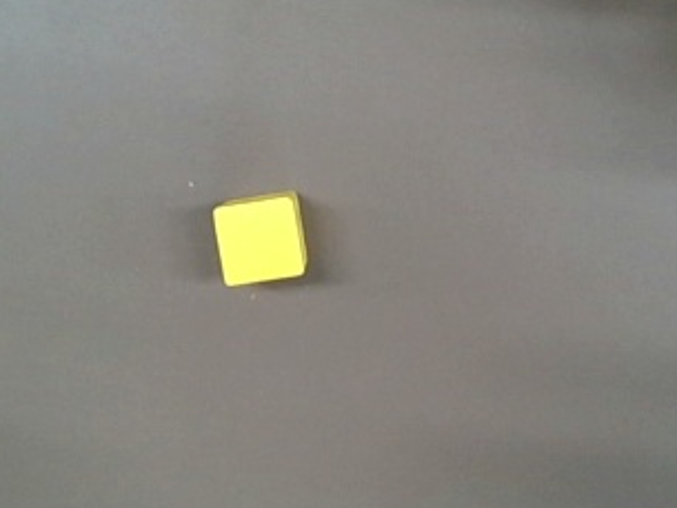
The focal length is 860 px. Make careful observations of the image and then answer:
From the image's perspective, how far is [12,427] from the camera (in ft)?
1.959

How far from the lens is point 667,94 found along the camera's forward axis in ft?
1.828

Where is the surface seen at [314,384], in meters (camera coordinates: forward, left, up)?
(0.589, 0.017, -0.089)

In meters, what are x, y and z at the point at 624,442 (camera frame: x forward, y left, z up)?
(0.591, -0.196, -0.129)

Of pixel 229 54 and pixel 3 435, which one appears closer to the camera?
pixel 229 54

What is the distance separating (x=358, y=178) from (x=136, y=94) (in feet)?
0.513

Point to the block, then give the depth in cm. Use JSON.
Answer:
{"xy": [258, 240], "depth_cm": 52.3}

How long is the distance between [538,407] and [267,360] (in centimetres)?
18.7

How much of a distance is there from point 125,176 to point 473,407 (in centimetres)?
28.2

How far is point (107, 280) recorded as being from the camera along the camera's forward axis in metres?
0.581

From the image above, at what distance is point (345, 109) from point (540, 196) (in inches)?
5.55

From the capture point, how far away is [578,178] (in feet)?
1.857

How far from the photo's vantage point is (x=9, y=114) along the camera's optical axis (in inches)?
22.28

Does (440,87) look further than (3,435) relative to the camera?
No

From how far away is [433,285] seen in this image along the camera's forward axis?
22.76 inches

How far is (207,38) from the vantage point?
557mm

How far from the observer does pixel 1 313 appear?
1.921 ft
